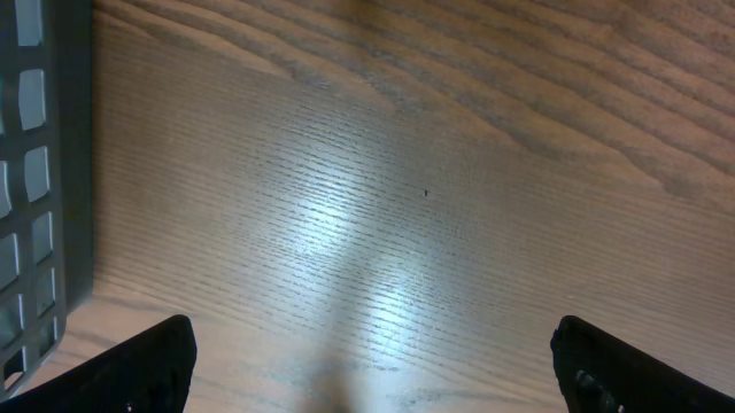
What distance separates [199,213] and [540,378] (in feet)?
0.879

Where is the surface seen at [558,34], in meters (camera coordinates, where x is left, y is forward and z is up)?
(-0.095, 0.187, 0.087)

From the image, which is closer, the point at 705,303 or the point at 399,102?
the point at 399,102

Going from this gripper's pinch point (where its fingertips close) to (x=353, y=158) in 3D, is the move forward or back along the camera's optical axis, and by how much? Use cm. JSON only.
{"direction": "forward", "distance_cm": 12.4}

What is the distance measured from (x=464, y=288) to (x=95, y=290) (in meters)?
0.265

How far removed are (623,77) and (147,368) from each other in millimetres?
236

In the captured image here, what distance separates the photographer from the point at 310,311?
26.4 cm

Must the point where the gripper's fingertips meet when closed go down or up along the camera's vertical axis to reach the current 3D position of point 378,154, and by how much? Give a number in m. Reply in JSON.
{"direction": "up", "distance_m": 0.065}

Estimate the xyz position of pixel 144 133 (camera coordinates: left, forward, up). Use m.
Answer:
(0.136, 0.222, 0.044)

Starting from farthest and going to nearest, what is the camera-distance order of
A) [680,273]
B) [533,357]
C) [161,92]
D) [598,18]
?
1. [533,357]
2. [680,273]
3. [161,92]
4. [598,18]

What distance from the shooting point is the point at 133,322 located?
280 millimetres

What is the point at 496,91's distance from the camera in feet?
0.655

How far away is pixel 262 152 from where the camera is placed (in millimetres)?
221

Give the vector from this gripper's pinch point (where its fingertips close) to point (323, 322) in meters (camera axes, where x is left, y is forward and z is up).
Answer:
(0.033, 0.172, -0.049)

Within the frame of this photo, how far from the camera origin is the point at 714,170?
207 millimetres

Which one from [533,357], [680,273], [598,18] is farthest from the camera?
[533,357]

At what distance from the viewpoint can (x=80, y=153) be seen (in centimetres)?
21.1

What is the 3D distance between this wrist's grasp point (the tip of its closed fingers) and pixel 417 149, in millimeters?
140

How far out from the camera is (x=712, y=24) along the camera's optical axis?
0.181m

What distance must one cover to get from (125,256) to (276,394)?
0.511ft

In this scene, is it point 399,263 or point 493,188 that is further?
point 399,263

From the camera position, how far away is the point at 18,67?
151 millimetres

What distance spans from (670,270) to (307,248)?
0.231 metres

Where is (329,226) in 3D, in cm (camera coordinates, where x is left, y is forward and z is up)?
(2.7, 23.7, -1.2)

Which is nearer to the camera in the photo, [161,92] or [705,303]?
[161,92]

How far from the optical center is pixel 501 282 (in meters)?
0.244

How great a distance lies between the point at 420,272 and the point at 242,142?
0.138 m
